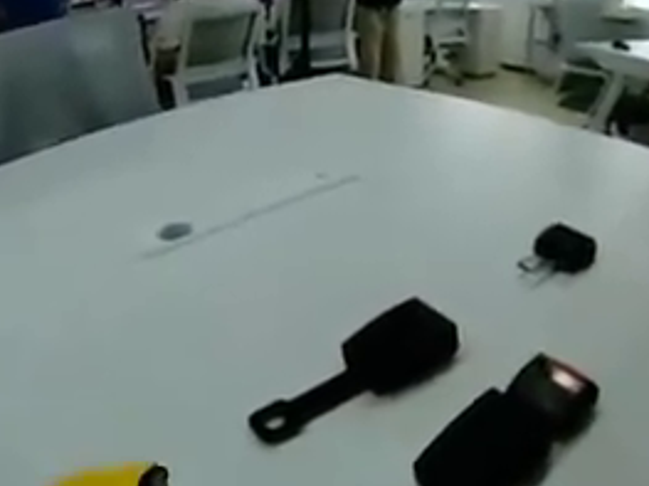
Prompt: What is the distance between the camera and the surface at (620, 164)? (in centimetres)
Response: approximately 66.5 cm

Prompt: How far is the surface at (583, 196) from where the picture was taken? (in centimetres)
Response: approximately 58.0 cm

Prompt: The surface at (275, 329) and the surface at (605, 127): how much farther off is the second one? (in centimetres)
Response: approximately 161.4 cm

